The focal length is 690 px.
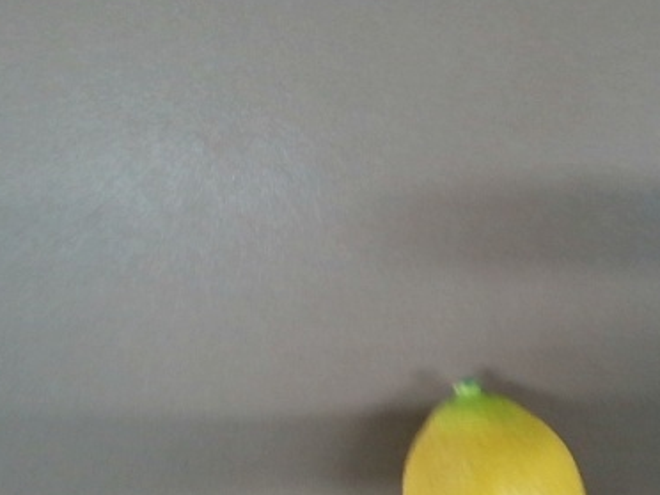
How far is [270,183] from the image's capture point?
0.26 m

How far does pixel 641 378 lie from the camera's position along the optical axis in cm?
24.6

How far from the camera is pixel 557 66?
244 mm

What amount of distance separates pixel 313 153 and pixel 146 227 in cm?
6.7

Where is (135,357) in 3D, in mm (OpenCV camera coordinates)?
(-73, 42, 268)

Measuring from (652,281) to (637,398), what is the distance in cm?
4.5

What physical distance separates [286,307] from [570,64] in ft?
0.44

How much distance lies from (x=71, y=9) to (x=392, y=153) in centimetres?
12.2

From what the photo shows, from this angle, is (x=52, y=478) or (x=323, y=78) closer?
(x=323, y=78)

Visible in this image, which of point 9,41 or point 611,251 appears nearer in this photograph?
point 611,251

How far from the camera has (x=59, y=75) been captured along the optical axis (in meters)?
0.27

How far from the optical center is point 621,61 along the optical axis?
0.24 metres

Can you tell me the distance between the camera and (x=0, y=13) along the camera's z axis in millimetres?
266

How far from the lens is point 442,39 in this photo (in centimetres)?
24.9

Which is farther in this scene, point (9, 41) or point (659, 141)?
point (9, 41)

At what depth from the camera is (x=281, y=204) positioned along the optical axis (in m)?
0.26

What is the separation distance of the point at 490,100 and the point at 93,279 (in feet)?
0.52

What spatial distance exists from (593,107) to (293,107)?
4.23 inches

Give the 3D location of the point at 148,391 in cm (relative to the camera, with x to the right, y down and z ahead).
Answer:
(-6.9, 5.5, 26.8)

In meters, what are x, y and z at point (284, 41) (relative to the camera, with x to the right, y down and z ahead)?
(-0.015, -0.072, 0.255)

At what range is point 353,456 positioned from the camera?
261 millimetres
